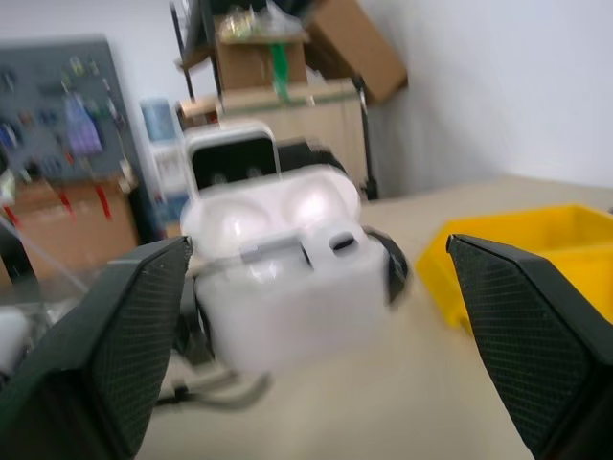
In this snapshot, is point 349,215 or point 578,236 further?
point 578,236

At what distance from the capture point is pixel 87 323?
0.060 metres

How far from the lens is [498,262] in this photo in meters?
0.080

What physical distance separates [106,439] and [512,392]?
0.075 metres

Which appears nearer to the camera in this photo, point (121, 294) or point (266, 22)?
point (121, 294)

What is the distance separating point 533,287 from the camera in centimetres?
6.9

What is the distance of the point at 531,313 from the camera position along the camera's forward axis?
0.227 ft

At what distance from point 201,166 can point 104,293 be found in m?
0.107

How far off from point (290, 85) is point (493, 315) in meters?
0.972

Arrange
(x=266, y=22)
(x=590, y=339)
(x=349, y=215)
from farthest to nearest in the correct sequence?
1. (x=266, y=22)
2. (x=349, y=215)
3. (x=590, y=339)

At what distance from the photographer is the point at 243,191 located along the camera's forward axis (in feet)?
0.532

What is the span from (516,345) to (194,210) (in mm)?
126

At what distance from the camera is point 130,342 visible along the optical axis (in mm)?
66

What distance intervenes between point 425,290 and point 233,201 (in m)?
0.337

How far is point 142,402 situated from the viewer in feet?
0.228

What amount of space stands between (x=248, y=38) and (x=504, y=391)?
3.281 feet

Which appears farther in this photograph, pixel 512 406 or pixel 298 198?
pixel 298 198

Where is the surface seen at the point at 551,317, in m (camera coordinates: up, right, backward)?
(-0.015, 0.043, -0.064)

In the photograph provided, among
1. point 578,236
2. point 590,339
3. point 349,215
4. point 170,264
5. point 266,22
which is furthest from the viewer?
point 266,22

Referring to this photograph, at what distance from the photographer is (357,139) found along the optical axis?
102.6 cm

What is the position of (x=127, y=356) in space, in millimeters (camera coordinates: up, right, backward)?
(-22, -30, -65)

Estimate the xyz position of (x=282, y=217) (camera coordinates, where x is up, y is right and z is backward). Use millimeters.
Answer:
(5, -8, -157)

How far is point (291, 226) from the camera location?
6.07 inches
